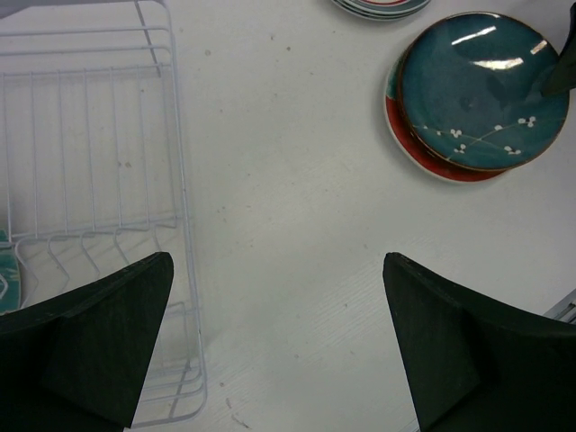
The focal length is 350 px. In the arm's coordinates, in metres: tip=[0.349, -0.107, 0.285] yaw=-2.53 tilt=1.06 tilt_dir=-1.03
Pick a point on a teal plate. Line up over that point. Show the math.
Teal plate: pixel (4, 281)
Spot straight below the gripper: (258, 274)
Offset right in the image ≈ -0.270 m
Offset up in the image ≈ -0.009 m
Image right, in the arm's axes = (cos(yaw), sin(yaw)) = (cos(-2.53), sin(-2.53)) = (-0.819, -0.574)
Image up, in the arm's axes = (-sin(yaw), cos(yaw)) = (0.574, -0.819)
Move = offset right × image right + offset up × image up = -0.270 × (-0.819, -0.574) + (-0.009) × (0.574, -0.819) = (0.216, 0.162) m
New position = tip + move = (0.349, -0.107) + (0.216, 0.162) = (0.565, 0.055) m
Length of the move = √(0.216² + 0.162²) = 0.270 m
Already lined up (within 0.02 m)? 0.270 ≥ 0.02, so no
